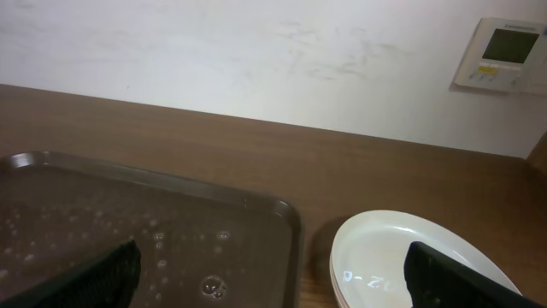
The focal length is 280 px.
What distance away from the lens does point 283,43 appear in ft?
1.771

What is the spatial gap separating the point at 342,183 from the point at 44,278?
0.376m

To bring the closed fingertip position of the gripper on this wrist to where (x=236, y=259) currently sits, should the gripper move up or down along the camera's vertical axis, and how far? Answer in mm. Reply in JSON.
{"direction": "down", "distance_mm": 76}

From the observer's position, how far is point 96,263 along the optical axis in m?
0.074

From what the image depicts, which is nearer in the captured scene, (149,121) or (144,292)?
(144,292)

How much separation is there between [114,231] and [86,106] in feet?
1.269

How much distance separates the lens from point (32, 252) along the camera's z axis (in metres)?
0.264

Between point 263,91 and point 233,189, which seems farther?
point 263,91

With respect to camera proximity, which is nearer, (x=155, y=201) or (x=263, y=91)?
(x=155, y=201)

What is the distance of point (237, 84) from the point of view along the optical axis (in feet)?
1.920

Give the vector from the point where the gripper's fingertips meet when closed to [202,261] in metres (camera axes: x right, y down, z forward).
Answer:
(-0.069, 0.075, 0.186)

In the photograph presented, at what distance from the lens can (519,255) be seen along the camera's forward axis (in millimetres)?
349

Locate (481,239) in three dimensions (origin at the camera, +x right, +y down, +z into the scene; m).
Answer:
(0.282, 0.115, 0.368)

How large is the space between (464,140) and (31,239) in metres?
0.759

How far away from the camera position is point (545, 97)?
553 millimetres

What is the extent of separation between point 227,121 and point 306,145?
17.5cm

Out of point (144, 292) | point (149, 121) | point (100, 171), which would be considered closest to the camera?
point (144, 292)

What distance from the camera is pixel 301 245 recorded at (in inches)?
12.00

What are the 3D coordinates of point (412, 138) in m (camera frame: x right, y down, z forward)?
(0.316, -0.033, 0.618)

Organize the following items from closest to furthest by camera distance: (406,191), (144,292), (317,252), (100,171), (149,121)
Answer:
1. (144,292)
2. (317,252)
3. (100,171)
4. (406,191)
5. (149,121)

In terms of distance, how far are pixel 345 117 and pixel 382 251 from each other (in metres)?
0.347

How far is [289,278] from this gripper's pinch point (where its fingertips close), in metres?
0.204

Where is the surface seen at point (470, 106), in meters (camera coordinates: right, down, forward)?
(0.416, -0.097, 0.572)

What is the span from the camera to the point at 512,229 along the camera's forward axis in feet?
1.289

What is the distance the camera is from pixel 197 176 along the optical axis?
40.8 cm

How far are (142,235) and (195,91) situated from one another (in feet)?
1.227

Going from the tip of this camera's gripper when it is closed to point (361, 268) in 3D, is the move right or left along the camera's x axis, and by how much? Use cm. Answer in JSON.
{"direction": "right", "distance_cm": 9.8}
